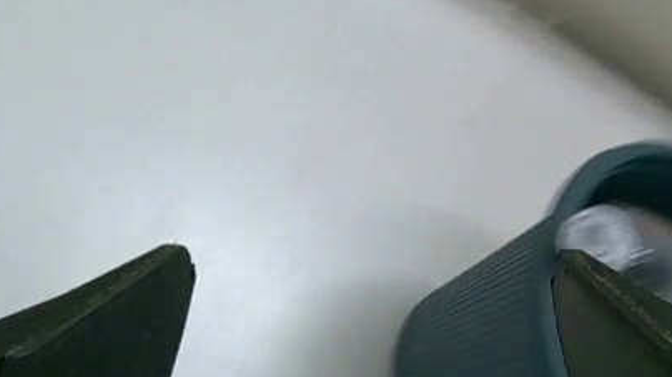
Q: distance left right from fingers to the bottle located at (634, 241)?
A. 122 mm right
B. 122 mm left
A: A. 122 mm right
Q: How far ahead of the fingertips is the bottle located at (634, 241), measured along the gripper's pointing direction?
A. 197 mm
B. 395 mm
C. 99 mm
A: C. 99 mm
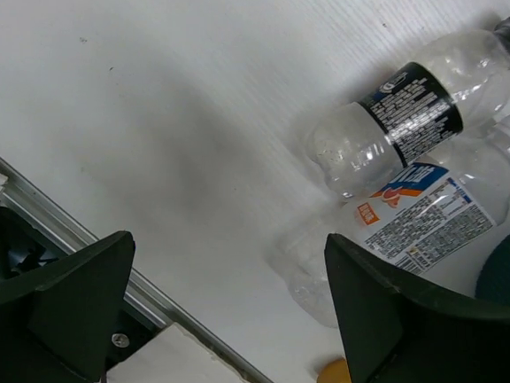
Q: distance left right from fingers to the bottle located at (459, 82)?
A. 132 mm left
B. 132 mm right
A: B. 132 mm right
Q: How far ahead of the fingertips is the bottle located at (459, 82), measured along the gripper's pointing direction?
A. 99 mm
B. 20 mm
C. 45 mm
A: A. 99 mm
